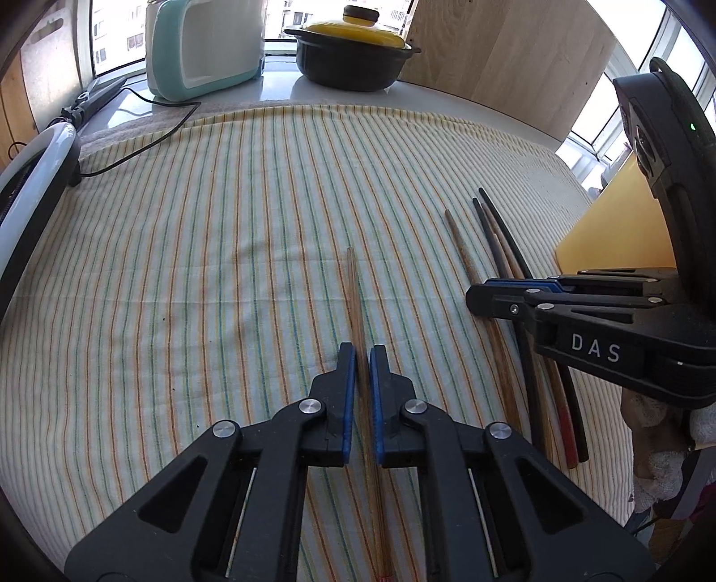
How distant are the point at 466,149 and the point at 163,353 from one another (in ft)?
1.083

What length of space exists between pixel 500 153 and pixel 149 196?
37.8 centimetres

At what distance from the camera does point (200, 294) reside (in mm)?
123

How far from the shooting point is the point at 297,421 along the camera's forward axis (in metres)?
0.072

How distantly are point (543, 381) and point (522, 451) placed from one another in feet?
0.398

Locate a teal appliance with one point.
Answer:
(206, 49)

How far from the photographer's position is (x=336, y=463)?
6.6 cm

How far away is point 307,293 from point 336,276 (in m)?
0.019

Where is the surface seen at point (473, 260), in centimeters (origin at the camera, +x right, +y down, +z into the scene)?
(7.9, -1.5, 17.9)

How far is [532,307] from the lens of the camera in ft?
0.345

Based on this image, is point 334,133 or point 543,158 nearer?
point 334,133

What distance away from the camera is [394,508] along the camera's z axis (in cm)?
9.3

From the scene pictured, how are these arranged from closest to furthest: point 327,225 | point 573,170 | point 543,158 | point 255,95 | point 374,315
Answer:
point 374,315 < point 327,225 < point 255,95 < point 543,158 < point 573,170

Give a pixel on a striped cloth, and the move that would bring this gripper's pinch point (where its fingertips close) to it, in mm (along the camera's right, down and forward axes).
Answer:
[224,251], offset (-74, -52, 8)

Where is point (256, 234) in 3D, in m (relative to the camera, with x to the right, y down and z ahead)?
(-0.058, -0.027, 0.148)

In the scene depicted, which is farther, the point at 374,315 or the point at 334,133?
the point at 334,133

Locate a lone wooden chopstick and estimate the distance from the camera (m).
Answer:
[356,291], 0.145 m

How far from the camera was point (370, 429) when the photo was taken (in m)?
0.111

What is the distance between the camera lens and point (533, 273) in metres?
0.192

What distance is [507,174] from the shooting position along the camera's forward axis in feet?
0.885
